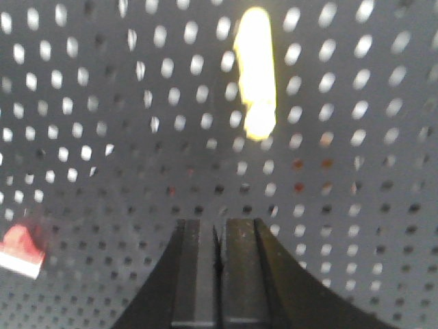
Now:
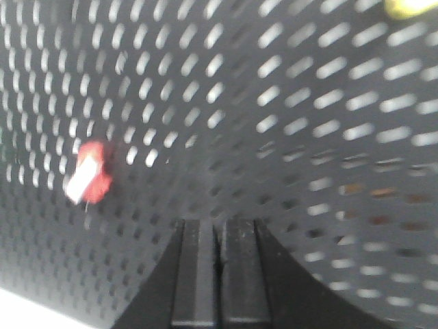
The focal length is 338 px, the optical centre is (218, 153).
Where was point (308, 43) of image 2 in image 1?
[184, 109]
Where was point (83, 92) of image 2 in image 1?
out of view
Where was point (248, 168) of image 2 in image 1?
[164, 211]
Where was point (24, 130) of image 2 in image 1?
out of view
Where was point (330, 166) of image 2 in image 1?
[230, 200]
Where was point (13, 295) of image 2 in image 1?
out of view
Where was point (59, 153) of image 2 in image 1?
out of view
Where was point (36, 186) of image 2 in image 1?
out of view
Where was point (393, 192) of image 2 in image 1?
[282, 210]
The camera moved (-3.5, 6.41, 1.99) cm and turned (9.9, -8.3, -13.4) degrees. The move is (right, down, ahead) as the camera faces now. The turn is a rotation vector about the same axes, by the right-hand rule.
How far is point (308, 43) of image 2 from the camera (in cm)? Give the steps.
Match in image 1: (184, 109)
Lens distortion: small
Without the rotation = (184, 109) rotated by (-9.9, 8.3, 13.4) degrees = (237, 166)
Parallax in y = 166 - 43 = 123 px
Pixels from centre = 166 - 153 = 13 px
Depth = (focal length * move down - pixels from centre * move ahead) / parallax = (338 * 6.41 - 13 * 1.99) / 123 = (2166.58 - 25.87) / 123 = 2140.71 / 123 = 17.4 cm
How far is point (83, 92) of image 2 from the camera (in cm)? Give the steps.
Match in image 1: out of view, so can't triangulate
Depth: about 24.1 cm
